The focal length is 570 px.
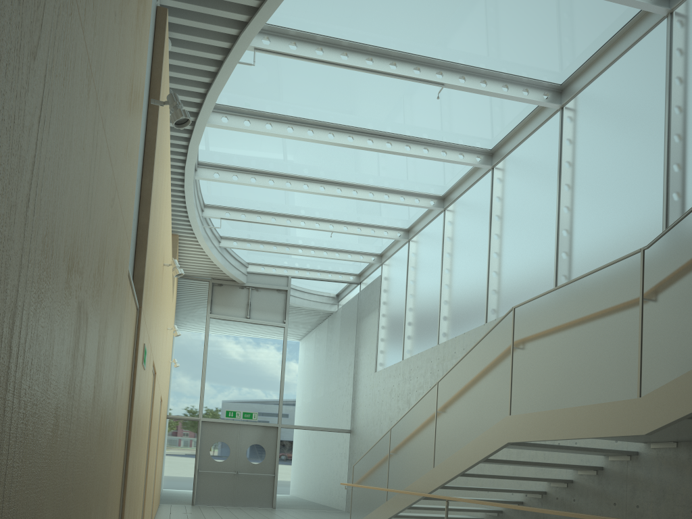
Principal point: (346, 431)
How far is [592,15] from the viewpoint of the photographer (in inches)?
242

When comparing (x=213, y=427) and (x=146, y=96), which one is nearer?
(x=146, y=96)

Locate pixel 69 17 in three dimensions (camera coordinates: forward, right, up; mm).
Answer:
(1199, -578, 865)

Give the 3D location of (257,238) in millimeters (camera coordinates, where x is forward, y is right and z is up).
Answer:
(12964, -2007, 4346)

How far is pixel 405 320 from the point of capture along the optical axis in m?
12.2

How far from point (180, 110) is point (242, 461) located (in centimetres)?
1160

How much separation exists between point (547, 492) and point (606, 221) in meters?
3.21

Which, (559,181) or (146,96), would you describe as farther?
(559,181)

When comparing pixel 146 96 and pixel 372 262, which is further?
pixel 372 262

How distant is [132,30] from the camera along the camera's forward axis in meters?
2.18

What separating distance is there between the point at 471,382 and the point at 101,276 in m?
4.56

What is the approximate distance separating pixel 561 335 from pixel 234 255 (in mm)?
10889

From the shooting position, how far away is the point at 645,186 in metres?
5.95

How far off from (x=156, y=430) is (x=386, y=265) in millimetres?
7777

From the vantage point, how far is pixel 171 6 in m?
5.36

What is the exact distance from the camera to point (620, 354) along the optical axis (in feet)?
12.9

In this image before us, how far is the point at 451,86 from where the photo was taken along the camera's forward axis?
7014 mm

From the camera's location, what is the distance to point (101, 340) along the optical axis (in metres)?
2.04

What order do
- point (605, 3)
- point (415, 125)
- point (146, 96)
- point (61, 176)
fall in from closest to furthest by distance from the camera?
point (61, 176) < point (146, 96) < point (605, 3) < point (415, 125)

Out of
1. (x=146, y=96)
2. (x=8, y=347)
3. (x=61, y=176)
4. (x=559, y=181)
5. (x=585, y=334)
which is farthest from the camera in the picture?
(x=559, y=181)

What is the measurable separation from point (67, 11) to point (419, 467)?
6.19 m

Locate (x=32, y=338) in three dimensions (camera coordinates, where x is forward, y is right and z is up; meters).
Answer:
(1.12, -0.61, 0.18)

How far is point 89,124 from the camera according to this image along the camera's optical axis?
1505 mm
